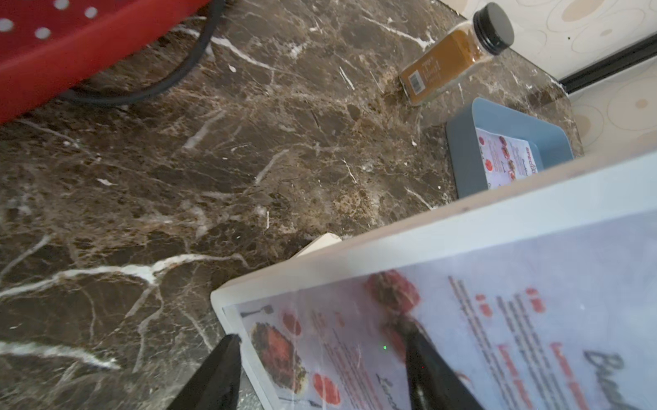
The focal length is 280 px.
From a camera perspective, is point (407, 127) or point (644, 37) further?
point (644, 37)

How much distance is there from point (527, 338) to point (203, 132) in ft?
0.676

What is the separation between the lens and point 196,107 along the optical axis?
199 millimetres

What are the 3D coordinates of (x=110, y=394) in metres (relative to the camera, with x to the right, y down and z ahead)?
(-0.115, 0.094, 0.148)

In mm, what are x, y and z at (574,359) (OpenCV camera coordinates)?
(59, 35, 70)

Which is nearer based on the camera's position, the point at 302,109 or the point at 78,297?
the point at 78,297

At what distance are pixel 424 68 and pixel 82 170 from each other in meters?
0.309

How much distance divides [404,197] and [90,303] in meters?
0.260

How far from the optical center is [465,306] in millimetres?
81

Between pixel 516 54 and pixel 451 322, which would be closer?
pixel 451 322

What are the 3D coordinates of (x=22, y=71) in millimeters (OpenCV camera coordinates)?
(-147, -60, 127)

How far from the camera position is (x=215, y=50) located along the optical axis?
215 millimetres

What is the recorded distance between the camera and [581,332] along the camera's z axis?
67 millimetres

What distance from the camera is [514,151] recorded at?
17.17 inches

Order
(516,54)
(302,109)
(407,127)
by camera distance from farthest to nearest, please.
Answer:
1. (516,54)
2. (407,127)
3. (302,109)

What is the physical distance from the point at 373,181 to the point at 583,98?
72.6 cm

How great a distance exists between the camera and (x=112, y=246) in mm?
159

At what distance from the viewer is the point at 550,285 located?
0.220 ft

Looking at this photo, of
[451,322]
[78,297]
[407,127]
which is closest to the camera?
[451,322]

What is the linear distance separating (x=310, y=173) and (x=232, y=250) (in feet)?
0.288

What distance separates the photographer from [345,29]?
0.977 ft

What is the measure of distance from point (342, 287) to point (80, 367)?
0.146 metres

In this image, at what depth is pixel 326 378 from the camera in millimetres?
134
